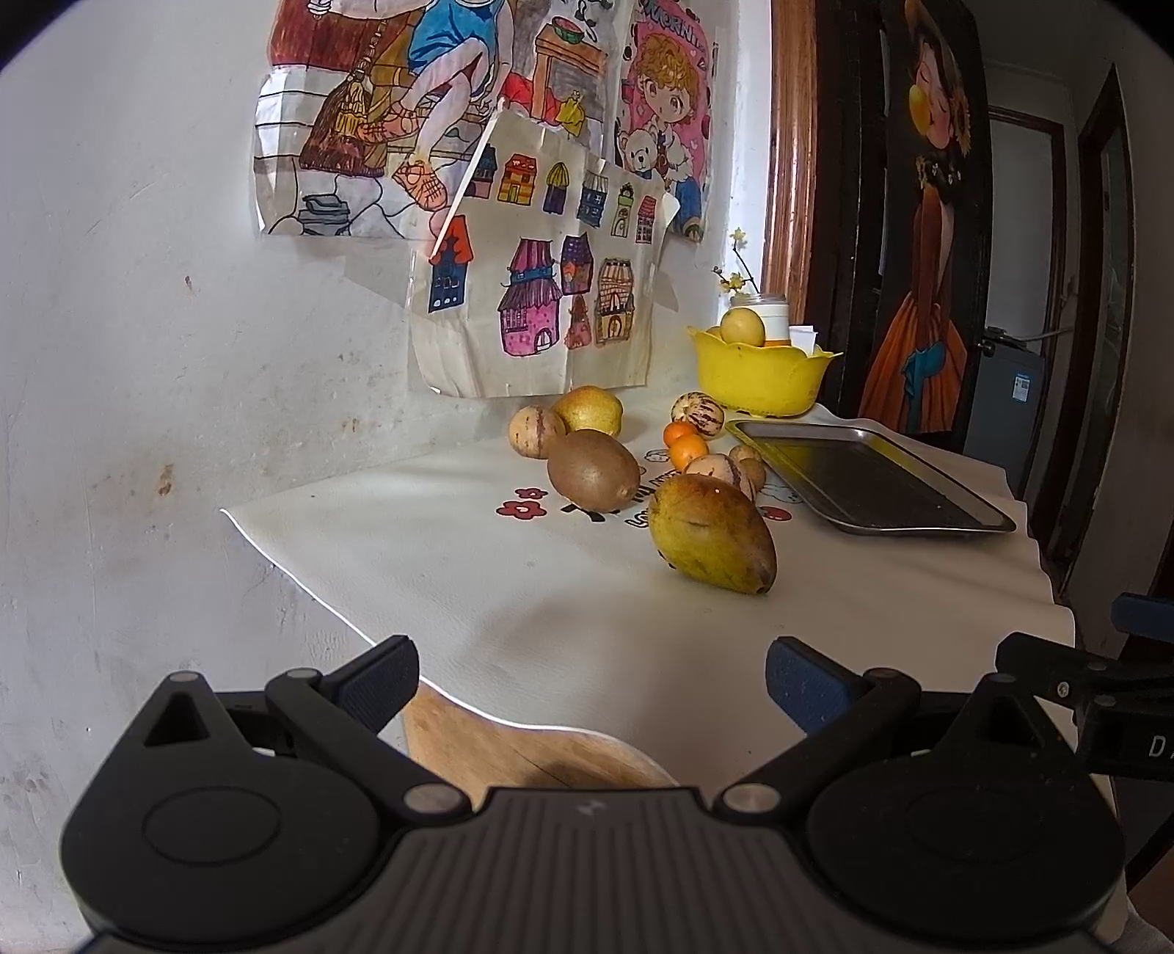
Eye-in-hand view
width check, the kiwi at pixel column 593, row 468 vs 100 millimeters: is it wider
No.
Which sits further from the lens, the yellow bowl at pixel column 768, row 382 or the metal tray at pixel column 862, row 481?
The yellow bowl.
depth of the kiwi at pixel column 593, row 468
34.2 centimeters.
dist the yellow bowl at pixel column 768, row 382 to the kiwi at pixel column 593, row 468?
39.9 centimeters.
